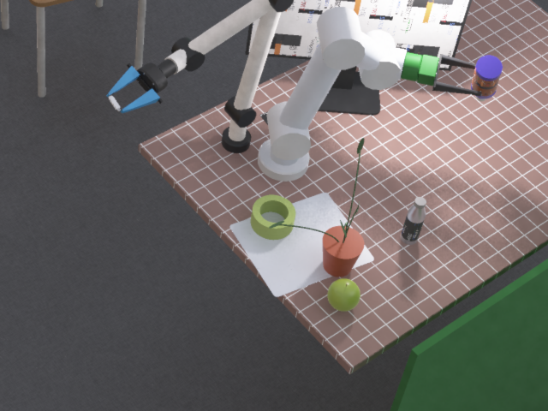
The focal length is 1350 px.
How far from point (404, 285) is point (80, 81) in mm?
1920

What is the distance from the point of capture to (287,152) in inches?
141.36

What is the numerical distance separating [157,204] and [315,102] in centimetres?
127.4

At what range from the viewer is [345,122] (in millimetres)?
3838

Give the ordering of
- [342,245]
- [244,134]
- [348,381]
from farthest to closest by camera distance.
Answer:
1. [348,381]
2. [244,134]
3. [342,245]

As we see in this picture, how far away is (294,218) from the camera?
3.520m

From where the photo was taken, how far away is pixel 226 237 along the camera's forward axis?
11.547 feet

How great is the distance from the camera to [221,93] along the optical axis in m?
4.998

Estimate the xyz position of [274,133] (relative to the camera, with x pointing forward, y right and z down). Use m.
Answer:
(3.562, 0.001, -0.191)

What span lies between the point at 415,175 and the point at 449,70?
1.115ft

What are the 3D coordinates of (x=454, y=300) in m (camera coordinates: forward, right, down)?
(3.472, 0.465, 0.246)

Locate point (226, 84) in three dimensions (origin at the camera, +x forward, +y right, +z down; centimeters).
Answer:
(503.3, -17.8, -45.3)

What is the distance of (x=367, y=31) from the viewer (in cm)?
372.7

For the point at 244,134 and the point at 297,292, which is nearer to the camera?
the point at 297,292

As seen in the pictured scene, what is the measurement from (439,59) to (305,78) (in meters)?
0.381

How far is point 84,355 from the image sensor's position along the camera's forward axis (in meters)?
4.187

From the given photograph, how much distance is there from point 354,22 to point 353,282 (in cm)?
65.0

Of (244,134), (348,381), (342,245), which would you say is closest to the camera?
(342,245)

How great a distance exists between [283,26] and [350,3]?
198 millimetres

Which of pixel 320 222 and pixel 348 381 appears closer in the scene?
pixel 320 222

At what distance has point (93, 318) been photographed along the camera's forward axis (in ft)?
14.050

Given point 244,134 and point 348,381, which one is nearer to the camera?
point 244,134

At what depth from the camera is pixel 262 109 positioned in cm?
383.3
